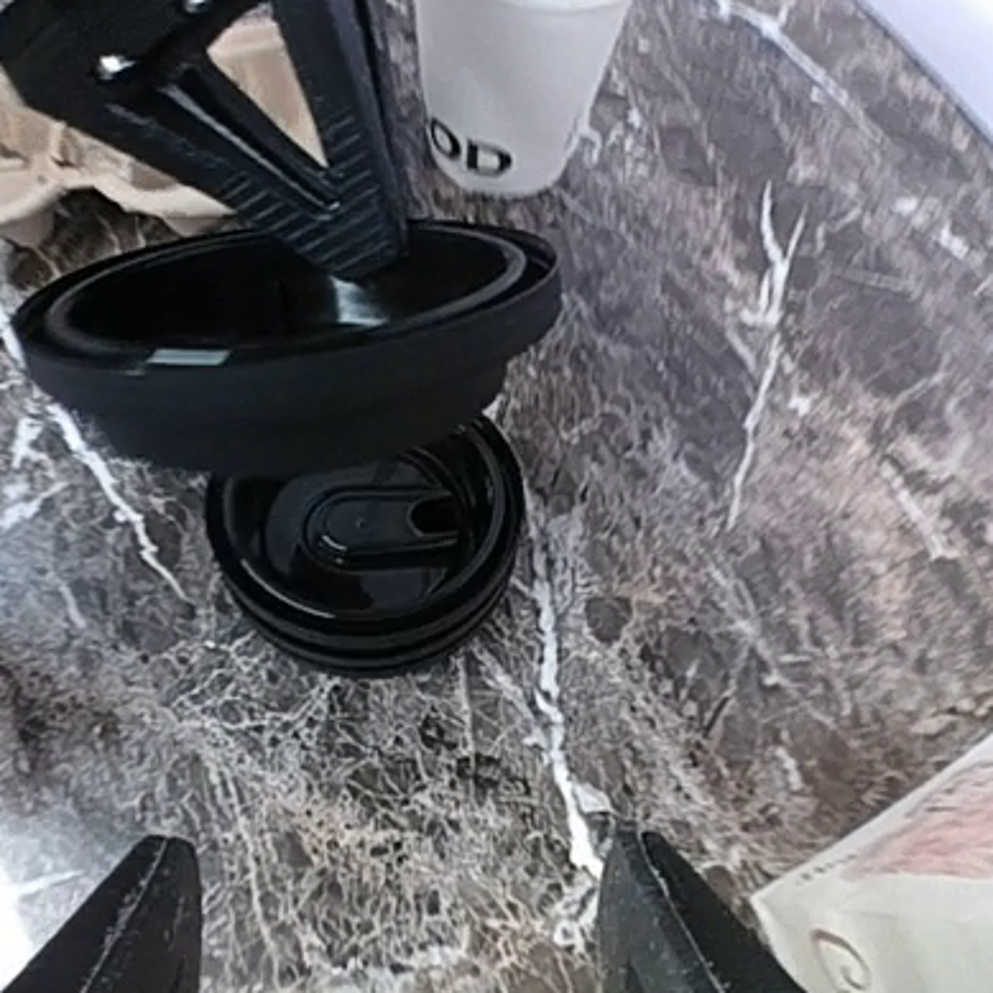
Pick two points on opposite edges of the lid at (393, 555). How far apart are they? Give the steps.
True size ≈ 8.2 cm
Edge pixels: (232, 593), (521, 526)
Size in pixels = √((521 - 232)² + (593 - 526)²) = 297 px
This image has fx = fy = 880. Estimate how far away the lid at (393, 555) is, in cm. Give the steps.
Depth = focal length · true size / size in pixels = 880 · 8.2 / 297 = 24.3 cm
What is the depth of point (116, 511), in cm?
28.8
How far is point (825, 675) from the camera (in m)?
0.265
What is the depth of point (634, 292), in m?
0.332
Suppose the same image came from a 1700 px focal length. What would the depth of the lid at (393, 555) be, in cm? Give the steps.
Depth = focal length · true size / size in pixels = 1700 · 8.2 / 297 = 46.9 cm
